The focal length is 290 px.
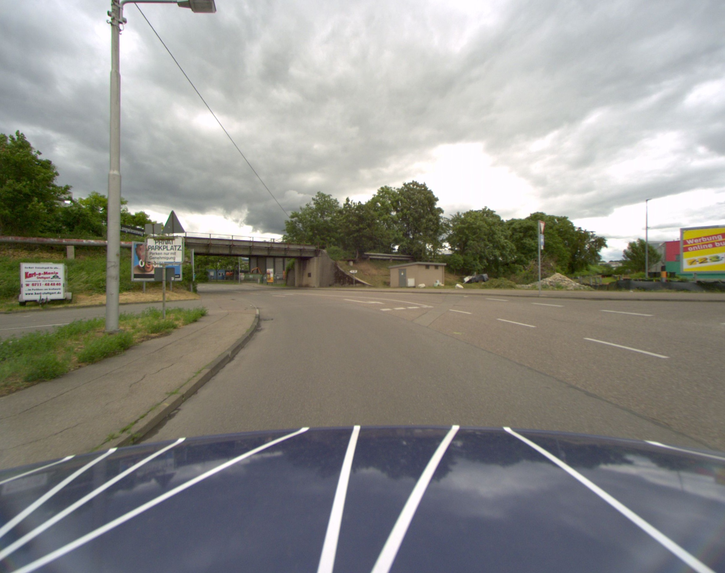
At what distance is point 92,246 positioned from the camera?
23.1 meters

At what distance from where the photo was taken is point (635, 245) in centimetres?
4626

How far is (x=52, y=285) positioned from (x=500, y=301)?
77.5ft

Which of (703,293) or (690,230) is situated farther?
(690,230)

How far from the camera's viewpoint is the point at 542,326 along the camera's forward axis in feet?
28.0

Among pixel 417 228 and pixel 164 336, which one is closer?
pixel 164 336

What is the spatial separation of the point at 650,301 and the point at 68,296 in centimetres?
3065

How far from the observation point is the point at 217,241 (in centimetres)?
3363

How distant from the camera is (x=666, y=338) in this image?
6.56 meters

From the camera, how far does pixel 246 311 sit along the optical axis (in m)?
15.4

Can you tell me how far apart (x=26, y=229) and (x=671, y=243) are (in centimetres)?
7597

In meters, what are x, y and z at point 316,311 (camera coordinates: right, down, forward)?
(-2.27, 1.24, 14.31)

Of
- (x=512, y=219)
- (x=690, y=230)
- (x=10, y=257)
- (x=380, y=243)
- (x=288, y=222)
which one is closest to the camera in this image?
(x=690, y=230)

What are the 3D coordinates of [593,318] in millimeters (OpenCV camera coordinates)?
(7447, 1015, 9552)

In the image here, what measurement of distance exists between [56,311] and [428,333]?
1850 cm

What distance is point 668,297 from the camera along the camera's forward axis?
15068 mm

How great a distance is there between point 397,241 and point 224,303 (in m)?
33.9

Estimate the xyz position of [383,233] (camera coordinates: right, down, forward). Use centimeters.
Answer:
(314, -789, 4312)

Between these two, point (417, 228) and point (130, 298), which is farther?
point (417, 228)

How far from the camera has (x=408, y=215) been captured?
2112 inches

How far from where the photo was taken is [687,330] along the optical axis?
23.7 feet

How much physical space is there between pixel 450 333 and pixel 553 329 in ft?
9.00

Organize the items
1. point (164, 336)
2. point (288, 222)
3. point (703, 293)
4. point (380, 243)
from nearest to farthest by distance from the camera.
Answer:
point (164, 336) < point (703, 293) < point (380, 243) < point (288, 222)
